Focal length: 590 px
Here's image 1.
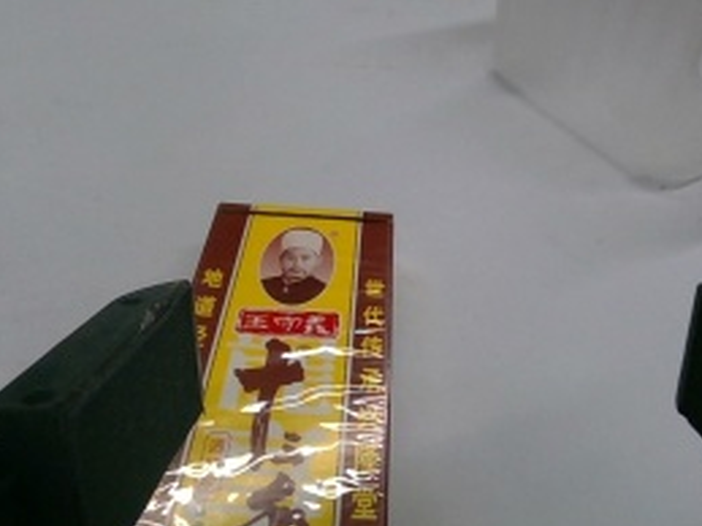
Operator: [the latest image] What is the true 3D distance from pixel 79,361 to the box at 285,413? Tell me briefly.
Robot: Looks like 7.9 centimeters.
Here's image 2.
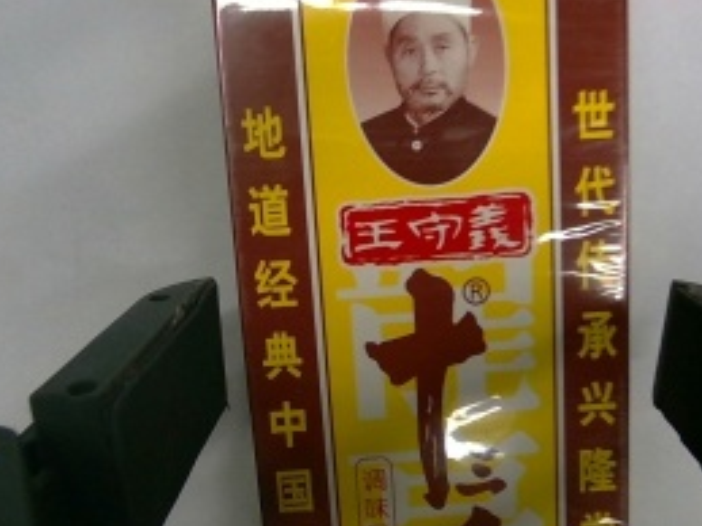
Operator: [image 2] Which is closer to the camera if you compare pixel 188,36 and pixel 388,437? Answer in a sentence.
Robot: Pixel 388,437 sits closer.
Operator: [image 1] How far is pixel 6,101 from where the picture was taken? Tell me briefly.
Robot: 29.2 centimeters from the camera.
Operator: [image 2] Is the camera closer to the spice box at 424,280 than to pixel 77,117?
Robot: yes
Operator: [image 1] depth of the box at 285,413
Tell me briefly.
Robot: Roughly 14.6 centimeters.
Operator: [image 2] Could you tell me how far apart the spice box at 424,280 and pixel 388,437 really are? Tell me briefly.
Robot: Looks like 2.5 centimeters.
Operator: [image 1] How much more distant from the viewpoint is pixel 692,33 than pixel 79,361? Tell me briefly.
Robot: 13.2 centimeters behind.
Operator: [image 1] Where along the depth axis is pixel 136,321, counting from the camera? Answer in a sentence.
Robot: The camera is 8.2 centimeters from pixel 136,321.
